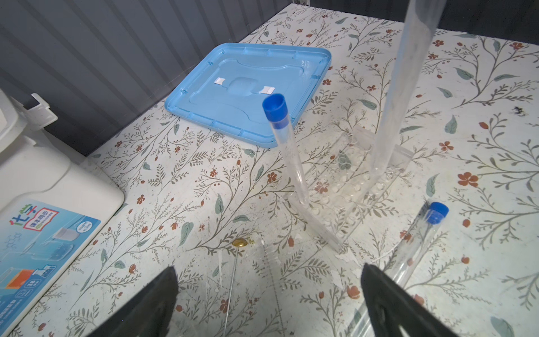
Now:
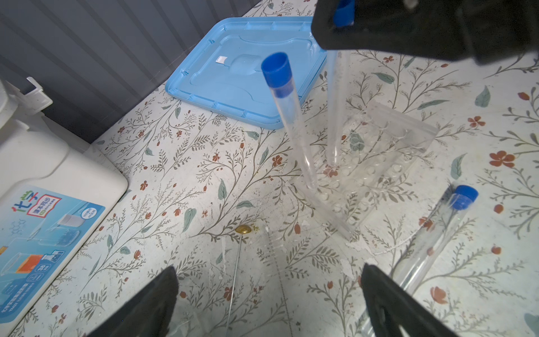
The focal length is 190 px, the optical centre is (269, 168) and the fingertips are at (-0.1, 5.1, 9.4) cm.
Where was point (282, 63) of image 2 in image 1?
[280, 103]
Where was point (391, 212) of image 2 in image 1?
[375, 226]
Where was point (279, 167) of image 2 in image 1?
[274, 183]
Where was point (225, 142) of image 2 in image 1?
[222, 158]
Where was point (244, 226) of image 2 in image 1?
[241, 240]
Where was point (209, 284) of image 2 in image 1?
[205, 297]
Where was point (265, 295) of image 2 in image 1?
[261, 307]
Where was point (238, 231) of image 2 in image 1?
[235, 245]
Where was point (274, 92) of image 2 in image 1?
[273, 125]
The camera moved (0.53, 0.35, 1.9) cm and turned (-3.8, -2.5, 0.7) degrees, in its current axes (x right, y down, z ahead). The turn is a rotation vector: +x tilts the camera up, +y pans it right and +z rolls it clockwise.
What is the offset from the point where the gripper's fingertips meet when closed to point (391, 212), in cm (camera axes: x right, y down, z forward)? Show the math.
In image 1: (375, 226)
Lens distortion: small
With the camera's turn undone = (375, 226) rotated by (3.8, 2.5, -0.7) degrees = (385, 212)
Disparity in x = 385 - 391 = -6 px, too small to triangulate
Depth by eye ~ 19.8 cm
Right of the camera ~ 12.7 cm
Down from the camera ~ 4.3 cm
From the fingertips = (right, down, depth) - fingertips = (12.7, 4.3, 19.8) - (-0.1, 5.1, 9.4) = (12.8, -0.8, 10.4) cm
Between the fingers? no
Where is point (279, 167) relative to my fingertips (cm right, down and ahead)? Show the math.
In image 1: (274, 183)
Lens distortion: small
With the camera's turn undone = (274, 183) rotated by (3.8, 2.5, -0.7) degrees = (282, 170)
Disparity in x = 282 - 279 = 3 px, too small to triangulate
Depth by eye ~ 26.4 cm
Right of the camera = (x - centre x) * depth / focal length = (279 - 269) * 26.4 / 190 = 1.4 cm
Down from the camera = (y - centre y) * depth / focal length = (167 - 168) * 26.4 / 190 = -0.1 cm
From the fingertips = (right, down, depth) - fingertips = (1.4, -0.1, 26.4) - (-0.1, 5.1, 9.4) = (1.5, -5.2, 17.0) cm
Between the fingers? no
